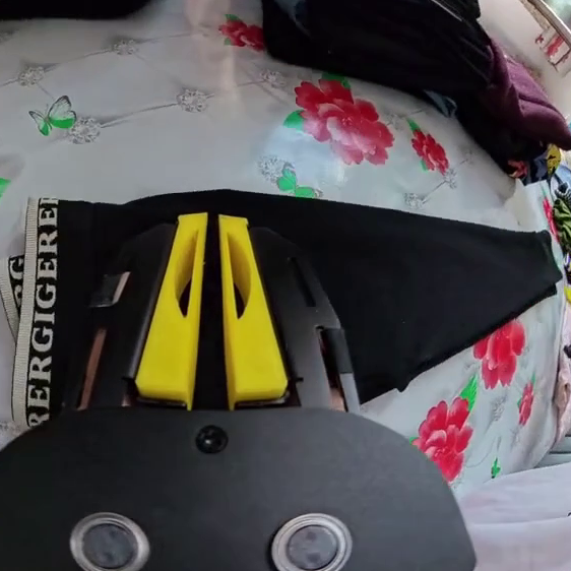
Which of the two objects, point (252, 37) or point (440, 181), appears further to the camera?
point (440, 181)

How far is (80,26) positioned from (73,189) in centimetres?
28.9

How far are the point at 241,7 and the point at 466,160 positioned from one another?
54.1 cm

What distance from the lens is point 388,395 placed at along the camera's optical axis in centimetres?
33.0

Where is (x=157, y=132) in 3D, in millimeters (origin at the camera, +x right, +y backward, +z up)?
(-135, -256, 163)

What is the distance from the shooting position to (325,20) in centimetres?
29.5

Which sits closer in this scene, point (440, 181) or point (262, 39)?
point (262, 39)

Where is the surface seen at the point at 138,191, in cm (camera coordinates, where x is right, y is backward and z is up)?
(-14.1, -24.0, 8.8)

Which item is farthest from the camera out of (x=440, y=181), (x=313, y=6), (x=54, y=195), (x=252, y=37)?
(x=440, y=181)

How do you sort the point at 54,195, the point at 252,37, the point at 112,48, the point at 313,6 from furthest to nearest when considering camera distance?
the point at 252,37, the point at 313,6, the point at 112,48, the point at 54,195

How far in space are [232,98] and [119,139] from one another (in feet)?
0.511

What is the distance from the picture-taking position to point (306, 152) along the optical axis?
1.094 ft

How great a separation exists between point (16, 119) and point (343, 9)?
46.2 centimetres

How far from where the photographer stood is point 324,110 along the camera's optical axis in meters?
0.363

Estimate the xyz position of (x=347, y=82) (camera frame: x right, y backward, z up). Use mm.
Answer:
(123, -400, 327)

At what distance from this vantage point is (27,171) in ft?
0.620

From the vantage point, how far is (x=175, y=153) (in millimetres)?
261

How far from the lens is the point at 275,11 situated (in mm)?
325

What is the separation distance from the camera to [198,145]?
0.274 m

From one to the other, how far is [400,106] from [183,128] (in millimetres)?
409

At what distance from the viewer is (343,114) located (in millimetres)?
377

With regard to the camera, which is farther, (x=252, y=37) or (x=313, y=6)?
(x=252, y=37)

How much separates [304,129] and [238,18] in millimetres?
258
